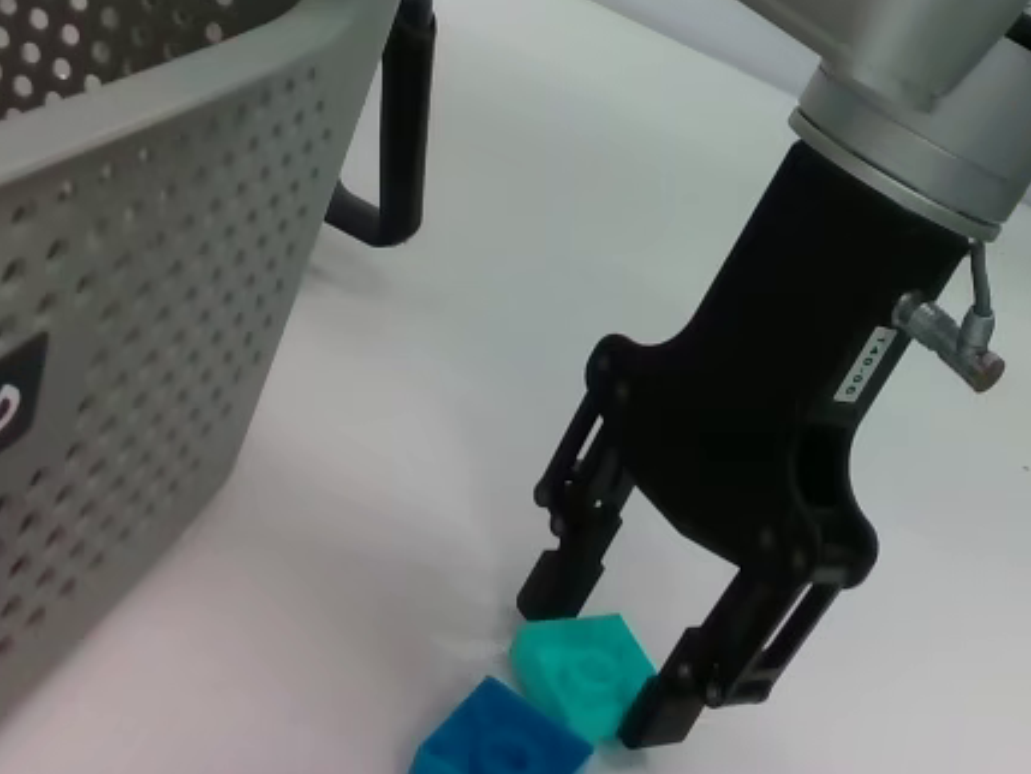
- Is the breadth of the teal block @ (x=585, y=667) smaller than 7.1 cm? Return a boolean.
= true
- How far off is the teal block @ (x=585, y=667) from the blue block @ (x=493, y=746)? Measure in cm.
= 3.9
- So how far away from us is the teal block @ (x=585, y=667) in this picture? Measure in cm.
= 37.1
